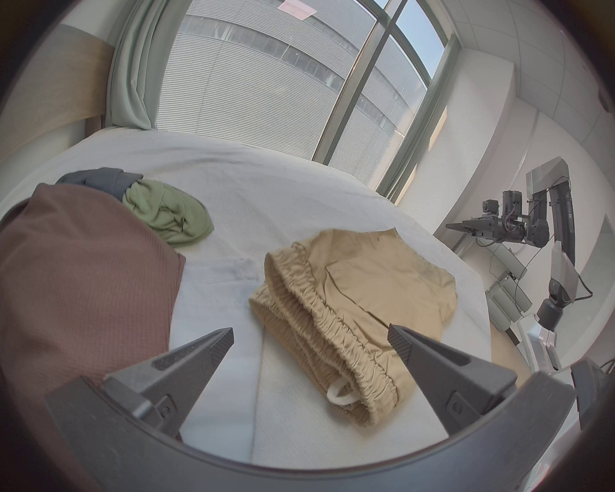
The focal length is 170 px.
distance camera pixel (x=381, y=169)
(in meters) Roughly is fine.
Approximately 1.82 meters
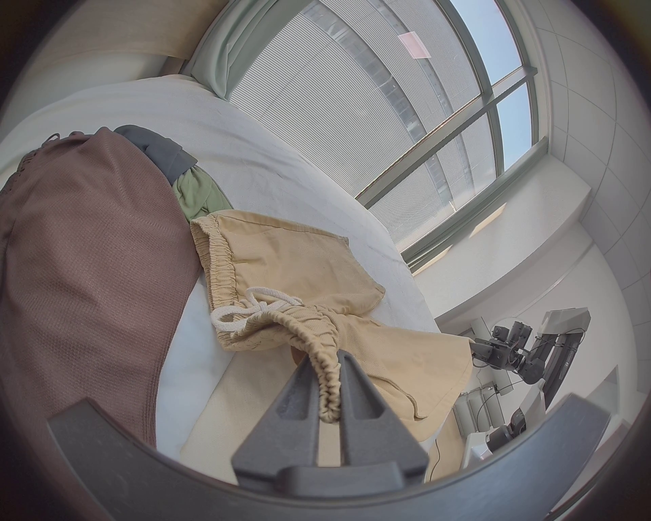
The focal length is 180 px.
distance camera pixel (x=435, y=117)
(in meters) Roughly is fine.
Approximately 1.03 meters
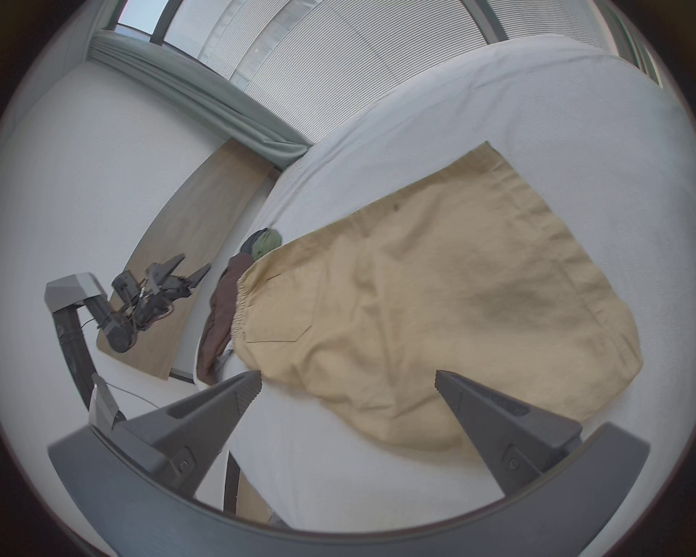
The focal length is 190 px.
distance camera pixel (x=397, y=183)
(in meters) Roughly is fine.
Approximately 0.26 meters
